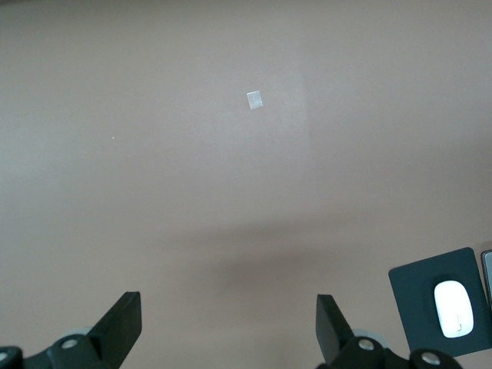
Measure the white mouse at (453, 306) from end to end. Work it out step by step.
Physical size ≈ 10.8 cm
Edge pixels: (448, 280), (460, 336)
Size in the image = √((460 − 448)² + (336 − 280)²) = 57 px
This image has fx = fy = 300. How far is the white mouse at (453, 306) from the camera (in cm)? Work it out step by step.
Distance from the camera = focal length × physical size / size in the image = 300 × 10.8 / 57 = 56.8 cm
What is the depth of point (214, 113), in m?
0.55
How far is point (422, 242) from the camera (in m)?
0.56
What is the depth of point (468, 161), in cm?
53.9
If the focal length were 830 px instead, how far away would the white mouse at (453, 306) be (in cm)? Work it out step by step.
Distance from the camera = focal length × physical size / size in the image = 830 × 10.8 / 57 = 157.3 cm
